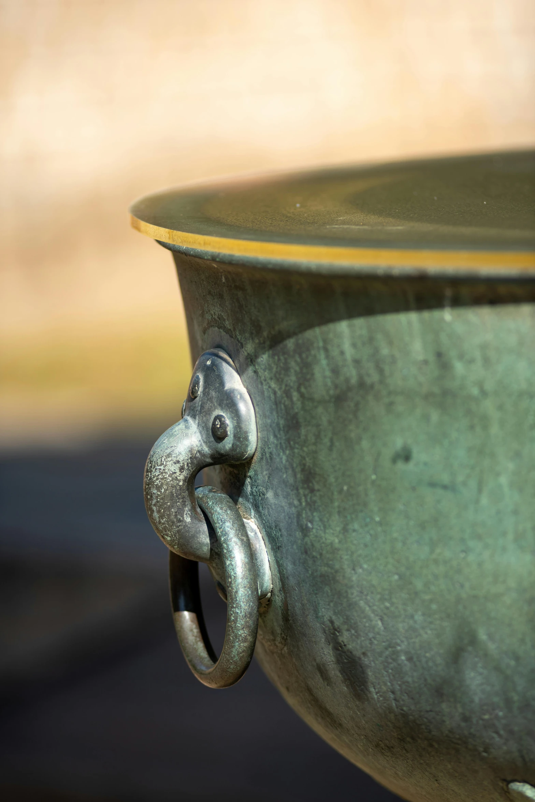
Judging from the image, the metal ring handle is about 4.3in long.
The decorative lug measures 2.0in across.
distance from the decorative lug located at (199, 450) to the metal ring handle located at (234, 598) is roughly 3.3in
